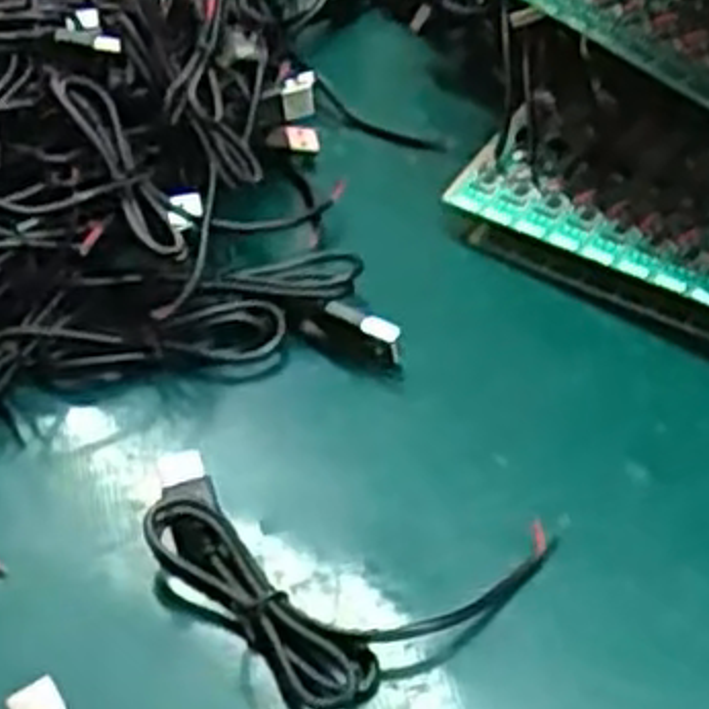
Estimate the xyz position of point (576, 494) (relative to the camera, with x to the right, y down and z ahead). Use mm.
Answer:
(65, 41, 391)

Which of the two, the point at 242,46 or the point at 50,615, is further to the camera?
the point at 242,46

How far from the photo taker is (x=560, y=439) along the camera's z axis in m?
0.404

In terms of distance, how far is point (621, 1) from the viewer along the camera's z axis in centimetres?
44.0

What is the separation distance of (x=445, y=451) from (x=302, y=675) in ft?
0.285

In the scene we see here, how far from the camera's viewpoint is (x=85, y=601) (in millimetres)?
371

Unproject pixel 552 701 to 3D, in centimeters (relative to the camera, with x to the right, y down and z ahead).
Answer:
(5.1, 8.9, 34.8)

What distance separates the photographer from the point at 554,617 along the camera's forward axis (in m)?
0.364

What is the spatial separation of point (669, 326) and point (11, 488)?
21.7 cm

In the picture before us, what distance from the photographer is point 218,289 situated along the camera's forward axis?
442mm

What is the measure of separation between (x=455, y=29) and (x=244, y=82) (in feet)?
0.442

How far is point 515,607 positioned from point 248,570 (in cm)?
7.5

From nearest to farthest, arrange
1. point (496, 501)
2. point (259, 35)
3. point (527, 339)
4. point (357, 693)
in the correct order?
point (357, 693), point (496, 501), point (527, 339), point (259, 35)

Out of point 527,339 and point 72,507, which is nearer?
point 72,507

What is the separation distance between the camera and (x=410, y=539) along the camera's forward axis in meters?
0.383

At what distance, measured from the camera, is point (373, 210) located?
48.2 centimetres

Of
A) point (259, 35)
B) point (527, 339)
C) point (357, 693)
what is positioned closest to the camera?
point (357, 693)

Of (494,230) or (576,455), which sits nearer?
(576,455)

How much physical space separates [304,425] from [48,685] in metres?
0.114

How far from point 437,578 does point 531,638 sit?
0.102 ft

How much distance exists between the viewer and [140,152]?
45.8cm

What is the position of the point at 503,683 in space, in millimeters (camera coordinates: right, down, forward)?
(39, 85, 352)

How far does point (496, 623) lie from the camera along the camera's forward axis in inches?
14.28
